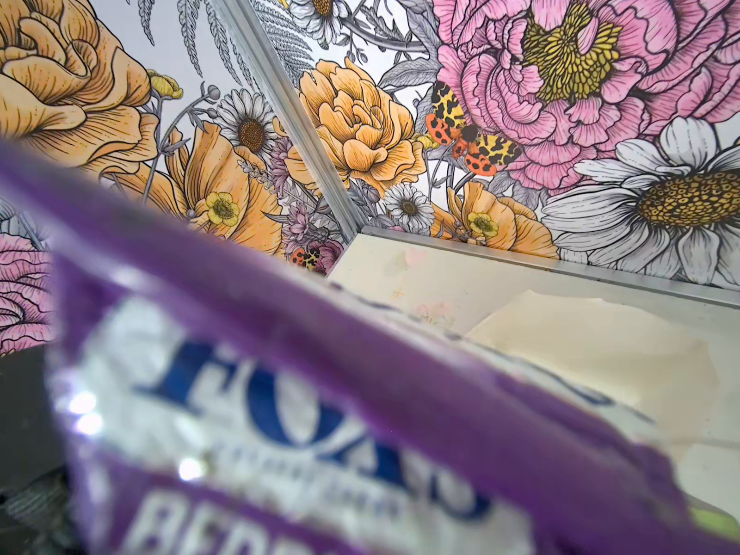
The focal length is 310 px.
**Question:** Looking at this photo, what's the depth of pixel (726, 444)? Give it in cm. Roughly is fine. Spell it out.
**Answer:** Thirty-two centimetres

**Question:** Looking at this photo, what's the depth of pixel (424, 503)? Give it in cm. Roughly is fine. Spell it out.
**Answer:** Seven centimetres

**Question:** Looking at this photo, what's the depth of pixel (508, 58)? Give it in cm. Roughly is fine. Spell it out.
**Answer:** Thirty-eight centimetres

**Question:** Looking at this photo, what's the depth of pixel (704, 306)? Give it in cm. Roughly is fine. Spell it out.
**Answer:** Forty centimetres

